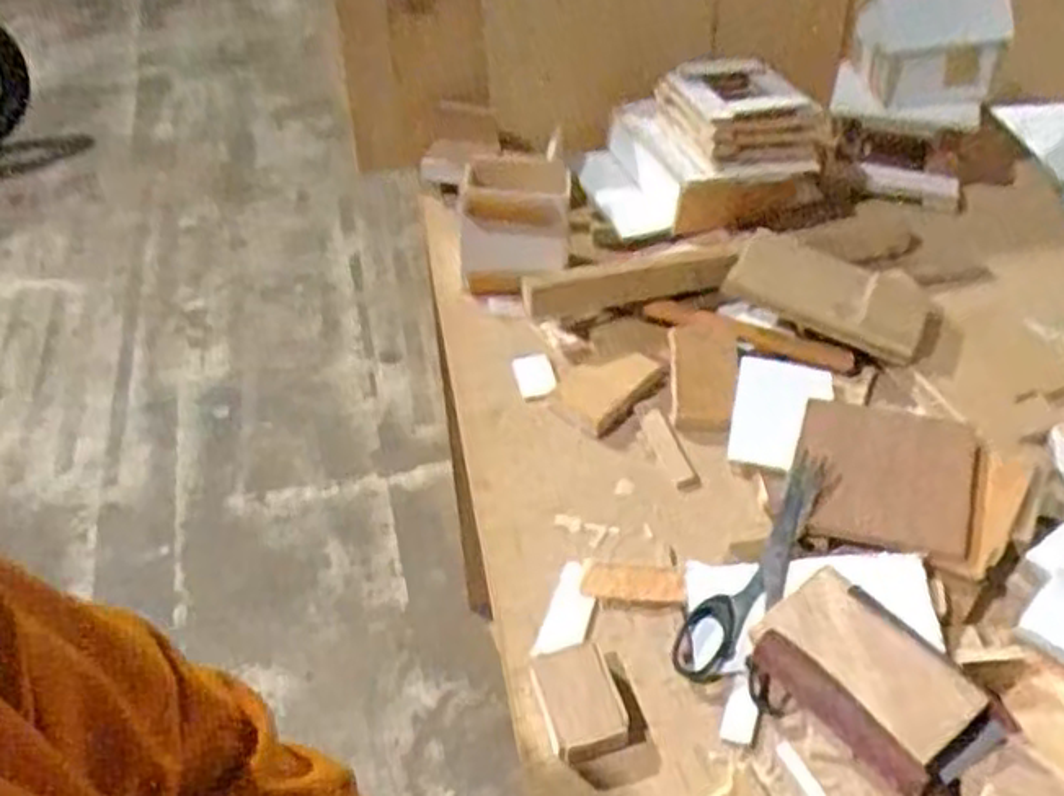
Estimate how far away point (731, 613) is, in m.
0.555
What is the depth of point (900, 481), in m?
0.582
